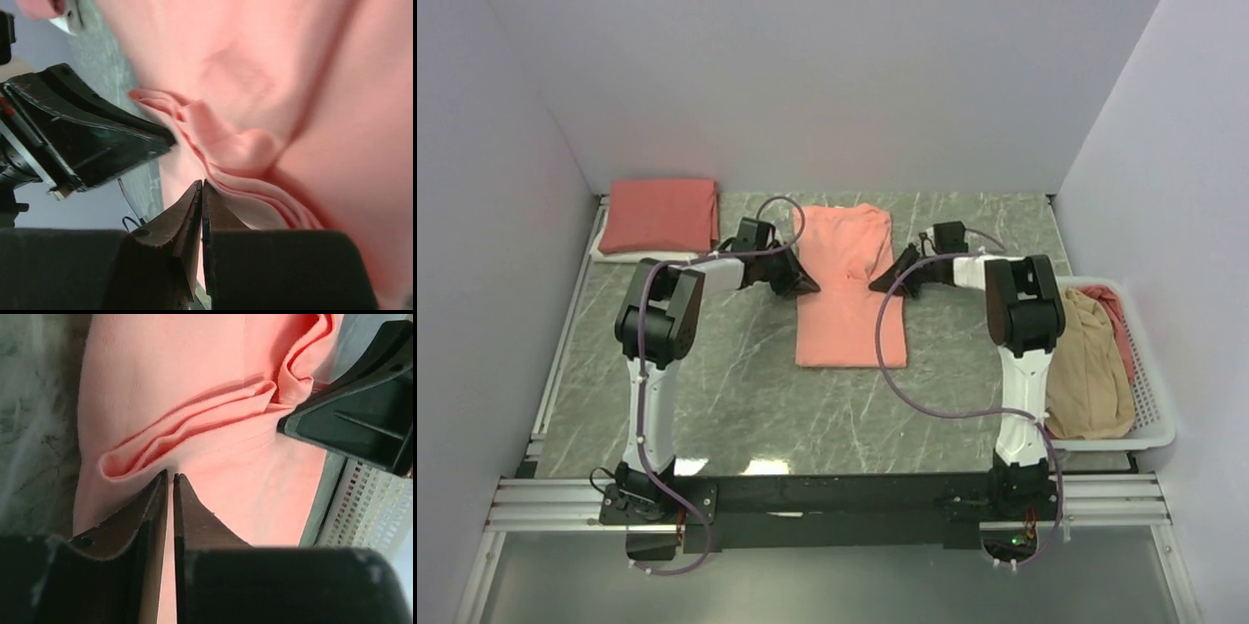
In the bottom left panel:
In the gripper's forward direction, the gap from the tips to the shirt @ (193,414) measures 0.5 in.
